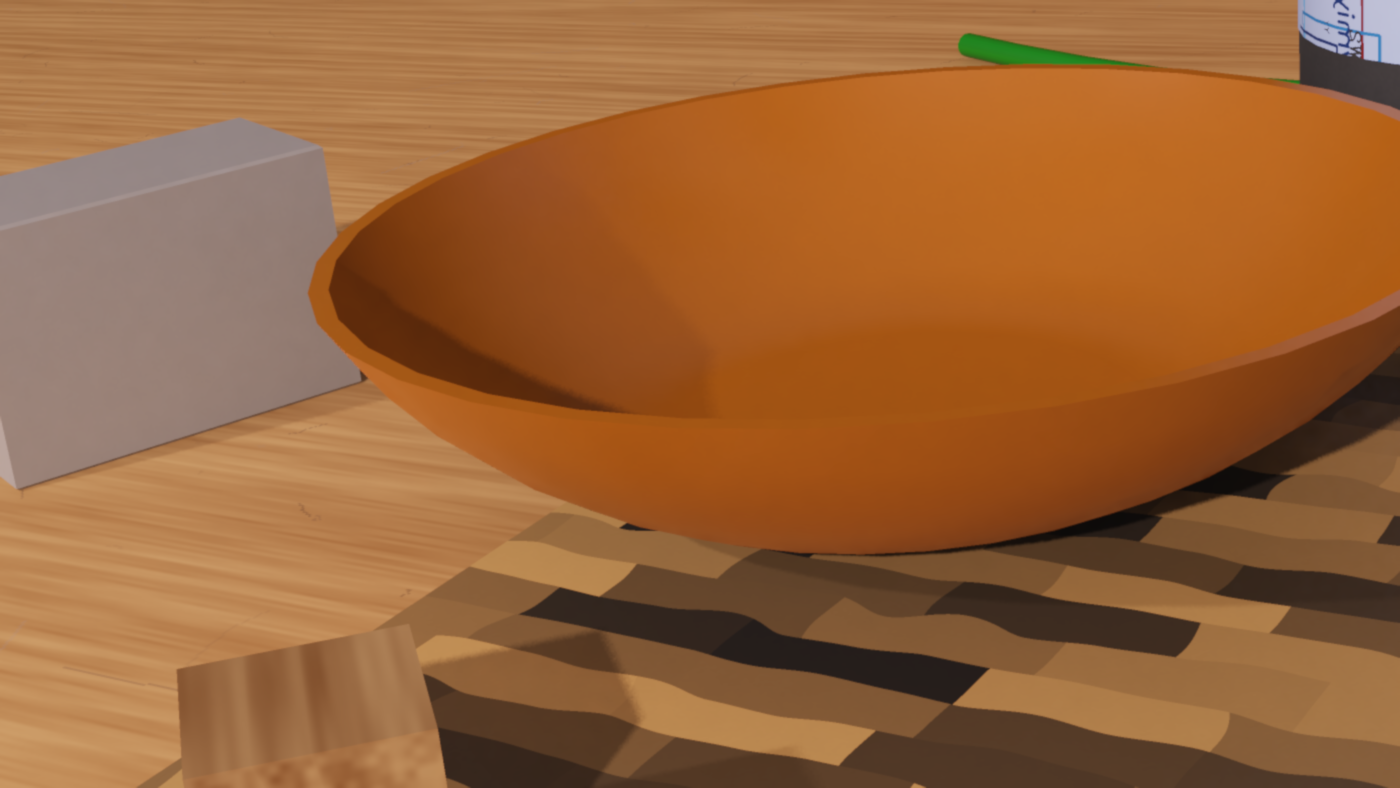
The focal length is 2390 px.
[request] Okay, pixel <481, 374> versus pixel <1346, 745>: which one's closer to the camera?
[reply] pixel <1346, 745>
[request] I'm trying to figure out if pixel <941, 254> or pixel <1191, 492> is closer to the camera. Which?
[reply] pixel <1191, 492>
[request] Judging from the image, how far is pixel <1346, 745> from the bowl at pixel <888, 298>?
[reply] 15.8 cm
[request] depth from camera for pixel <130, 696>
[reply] 31.3 cm
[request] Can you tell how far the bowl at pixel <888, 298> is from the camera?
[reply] 41.1 cm
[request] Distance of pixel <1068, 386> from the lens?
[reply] 36.9 cm
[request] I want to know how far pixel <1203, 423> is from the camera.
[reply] 28.6 cm
